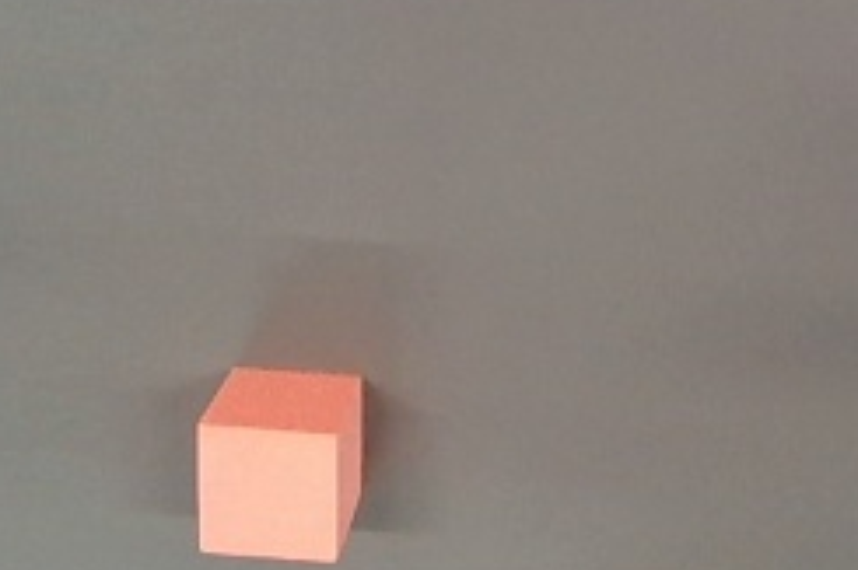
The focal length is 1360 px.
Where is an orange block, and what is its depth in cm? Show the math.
Location: (278, 431)
Edge pixels: (273, 556), (282, 370)
Span in pixels = √((282 − 273)² + (556 − 370)²) = 186 px
True span ≈ 8.2 cm
Depth = focal length × true span / span in pixels = 1360 × 8.2 / 186 = 60.0 cm
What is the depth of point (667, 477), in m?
0.644
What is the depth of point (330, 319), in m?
0.621
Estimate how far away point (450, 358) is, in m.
0.626
